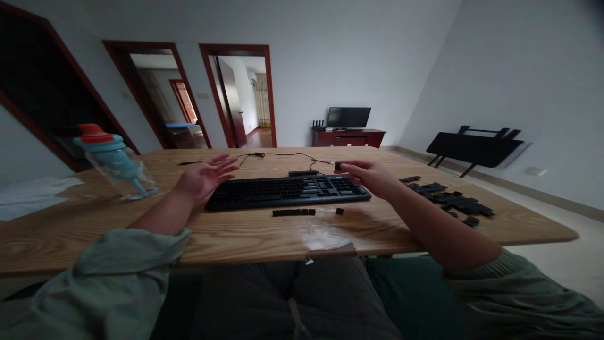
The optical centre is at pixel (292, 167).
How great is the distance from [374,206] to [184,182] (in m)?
0.43

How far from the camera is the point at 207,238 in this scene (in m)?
0.28

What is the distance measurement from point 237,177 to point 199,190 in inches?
8.20

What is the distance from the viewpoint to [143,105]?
217.4 centimetres

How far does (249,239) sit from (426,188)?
51.1 cm

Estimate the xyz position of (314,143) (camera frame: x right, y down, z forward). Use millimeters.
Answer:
(398, -584, 2619)

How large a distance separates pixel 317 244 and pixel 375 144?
2.69 meters

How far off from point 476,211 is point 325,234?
373 millimetres

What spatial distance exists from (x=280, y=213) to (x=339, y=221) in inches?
5.17

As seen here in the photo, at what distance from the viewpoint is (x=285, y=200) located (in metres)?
0.37

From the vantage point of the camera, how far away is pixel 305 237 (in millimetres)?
276

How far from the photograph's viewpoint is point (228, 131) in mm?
2625

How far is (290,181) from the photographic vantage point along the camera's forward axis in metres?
0.45

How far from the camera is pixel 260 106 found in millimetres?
5589

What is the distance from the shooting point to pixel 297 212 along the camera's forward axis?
336mm

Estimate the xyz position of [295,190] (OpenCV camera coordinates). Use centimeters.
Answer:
(0.9, 8.4, 40.8)

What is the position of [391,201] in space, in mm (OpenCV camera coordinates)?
(186, 82, 272)

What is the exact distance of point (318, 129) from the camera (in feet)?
8.06
